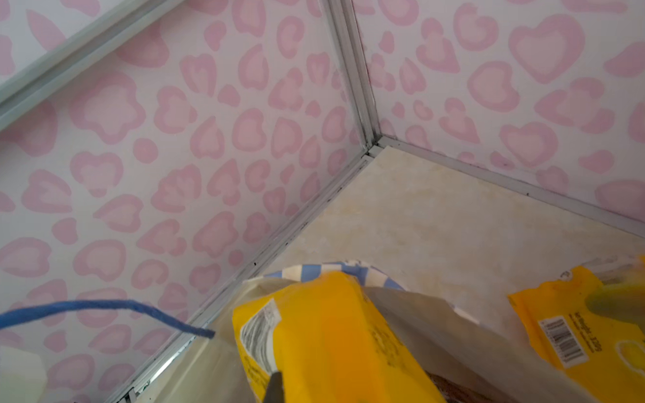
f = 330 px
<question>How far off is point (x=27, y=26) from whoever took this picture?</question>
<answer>About 32.1 cm.</answer>
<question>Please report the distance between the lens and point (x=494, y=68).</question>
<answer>About 45.9 cm.</answer>
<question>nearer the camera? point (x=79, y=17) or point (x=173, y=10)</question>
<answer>Point (x=79, y=17).</answer>
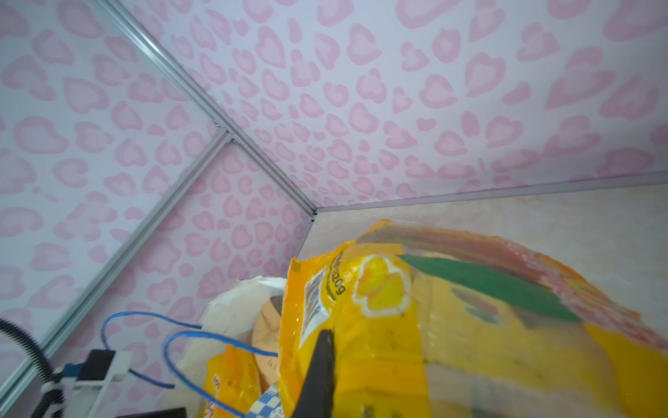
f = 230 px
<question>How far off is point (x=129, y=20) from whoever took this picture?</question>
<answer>About 55.5 cm.</answer>
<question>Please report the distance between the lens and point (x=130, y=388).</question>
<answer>About 54.3 cm.</answer>
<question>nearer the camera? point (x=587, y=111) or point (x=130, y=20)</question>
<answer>Point (x=587, y=111).</answer>
